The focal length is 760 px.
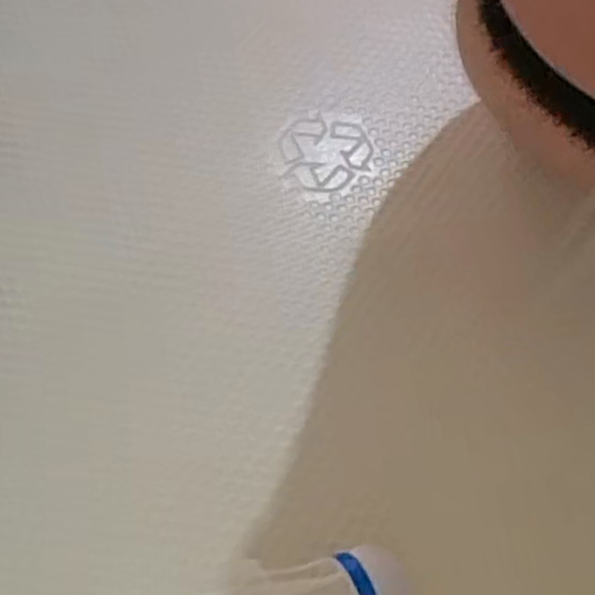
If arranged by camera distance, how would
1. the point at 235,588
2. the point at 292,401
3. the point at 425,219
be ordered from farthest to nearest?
the point at 425,219, the point at 292,401, the point at 235,588

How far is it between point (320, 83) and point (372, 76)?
0.026m

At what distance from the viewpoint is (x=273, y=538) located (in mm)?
280

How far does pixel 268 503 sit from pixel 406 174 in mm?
154

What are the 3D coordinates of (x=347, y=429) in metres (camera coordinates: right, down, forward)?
(0.019, 0.050, 0.301)

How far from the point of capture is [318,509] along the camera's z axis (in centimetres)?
28.8

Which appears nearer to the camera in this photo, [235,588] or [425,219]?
[235,588]

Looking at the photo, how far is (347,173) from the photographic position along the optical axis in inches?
13.48

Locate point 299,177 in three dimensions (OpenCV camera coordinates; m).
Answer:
(0.001, -0.053, 0.339)

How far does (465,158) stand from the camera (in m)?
0.349

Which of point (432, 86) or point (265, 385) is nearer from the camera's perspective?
point (265, 385)

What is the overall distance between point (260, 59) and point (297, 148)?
0.056m

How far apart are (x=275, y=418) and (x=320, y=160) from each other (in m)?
0.118

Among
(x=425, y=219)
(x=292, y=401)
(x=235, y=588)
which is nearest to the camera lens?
(x=235, y=588)

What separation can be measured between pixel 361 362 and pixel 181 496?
0.087 m

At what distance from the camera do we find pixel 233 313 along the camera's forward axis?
314 mm

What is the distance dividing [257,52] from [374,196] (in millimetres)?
96

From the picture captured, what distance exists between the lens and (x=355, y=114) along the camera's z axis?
0.355 m

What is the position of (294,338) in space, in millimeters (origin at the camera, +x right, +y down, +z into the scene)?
(-1, 16, 311)

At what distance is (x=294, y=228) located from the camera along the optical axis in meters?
0.328

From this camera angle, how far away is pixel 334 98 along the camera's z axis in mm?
357

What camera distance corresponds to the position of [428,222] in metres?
0.337
